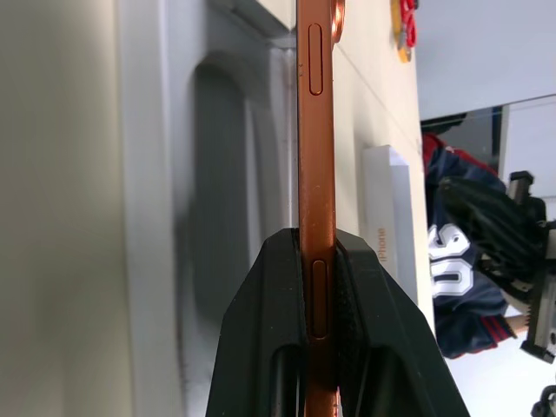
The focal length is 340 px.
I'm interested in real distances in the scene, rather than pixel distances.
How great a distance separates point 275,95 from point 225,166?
0.062m

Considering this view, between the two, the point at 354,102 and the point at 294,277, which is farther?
the point at 354,102

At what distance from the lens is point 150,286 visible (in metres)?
0.108

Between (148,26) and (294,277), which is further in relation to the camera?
(148,26)

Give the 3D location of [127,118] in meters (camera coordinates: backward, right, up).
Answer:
(-0.107, -0.047, 0.029)

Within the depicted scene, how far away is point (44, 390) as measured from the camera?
3.27 inches

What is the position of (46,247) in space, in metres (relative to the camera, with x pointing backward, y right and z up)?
(-0.086, -0.059, -0.009)

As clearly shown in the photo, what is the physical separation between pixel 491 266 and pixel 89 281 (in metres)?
0.231

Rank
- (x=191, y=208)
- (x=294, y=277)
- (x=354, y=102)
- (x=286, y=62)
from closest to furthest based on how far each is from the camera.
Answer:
(x=294, y=277), (x=191, y=208), (x=286, y=62), (x=354, y=102)

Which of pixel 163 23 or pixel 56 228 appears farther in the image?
pixel 163 23

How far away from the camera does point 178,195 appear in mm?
118

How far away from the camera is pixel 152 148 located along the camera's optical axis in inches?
4.42

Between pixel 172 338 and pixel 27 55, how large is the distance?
0.090 meters

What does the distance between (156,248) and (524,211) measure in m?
0.219

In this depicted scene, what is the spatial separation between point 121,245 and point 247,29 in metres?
0.122

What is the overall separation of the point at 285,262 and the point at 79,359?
0.064 metres

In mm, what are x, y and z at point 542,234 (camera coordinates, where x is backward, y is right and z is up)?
(-209, 164, -15)

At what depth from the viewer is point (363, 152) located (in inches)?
12.57

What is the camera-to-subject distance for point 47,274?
86 millimetres

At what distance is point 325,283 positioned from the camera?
78 mm

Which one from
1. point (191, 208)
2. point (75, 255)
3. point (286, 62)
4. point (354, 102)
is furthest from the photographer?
point (354, 102)

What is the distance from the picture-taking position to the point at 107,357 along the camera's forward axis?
97 millimetres

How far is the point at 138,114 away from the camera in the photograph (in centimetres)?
11.0
